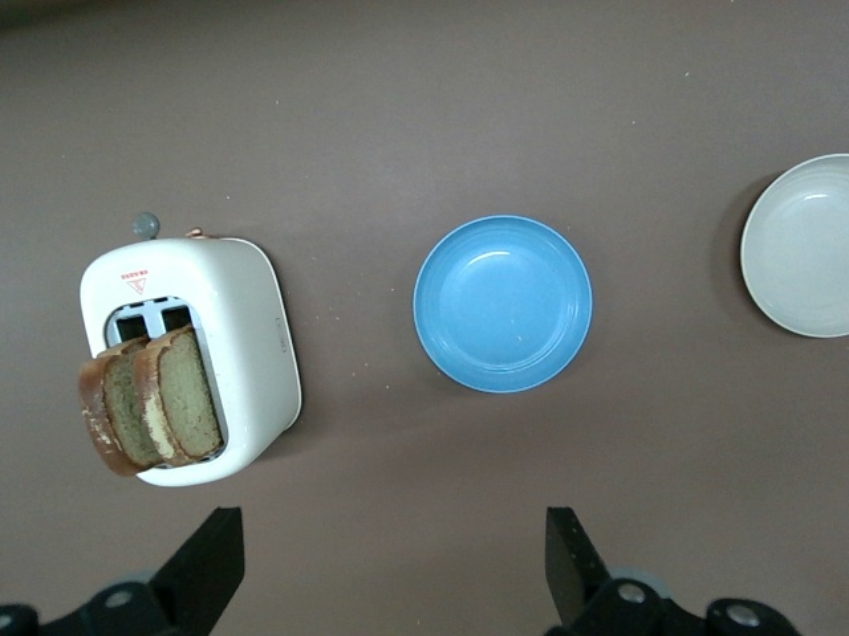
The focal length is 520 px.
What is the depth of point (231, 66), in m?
0.568
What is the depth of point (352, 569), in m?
0.647
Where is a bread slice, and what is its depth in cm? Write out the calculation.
Location: (169, 376)
Endpoints: (158, 338), (191, 461)
Span in the image = sqrt((191 - 158)^2 + (461 - 338)^2) = 127 px
Actual span: about 10.2 cm
Depth = focal length * actual span / span in the image = 520 * 10.2 / 127 = 41.8 cm
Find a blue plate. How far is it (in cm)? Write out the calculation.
Location: (502, 298)
Endpoints: (414, 304), (590, 304)
Span in the image = 590 - 414 = 176 px
Actual span: about 19.8 cm
Depth = focal length * actual span / span in the image = 520 * 19.8 / 176 = 58.5 cm
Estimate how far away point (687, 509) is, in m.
0.625
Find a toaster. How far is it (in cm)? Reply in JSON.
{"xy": [154, 285], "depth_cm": 43.8}
